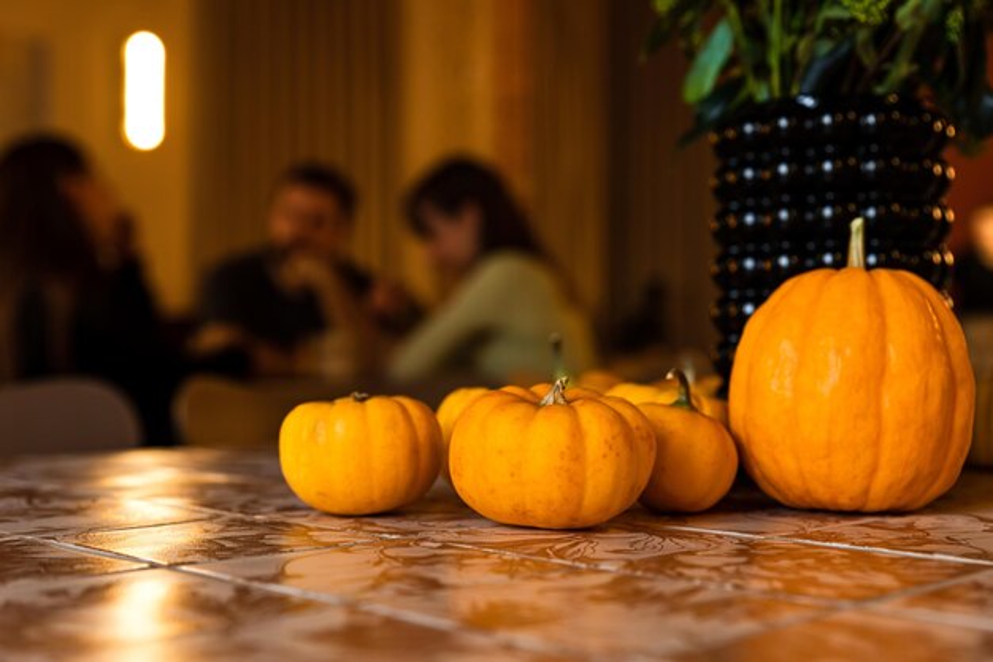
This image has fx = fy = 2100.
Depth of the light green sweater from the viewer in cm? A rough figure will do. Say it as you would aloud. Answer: four hundred ninety-six centimetres
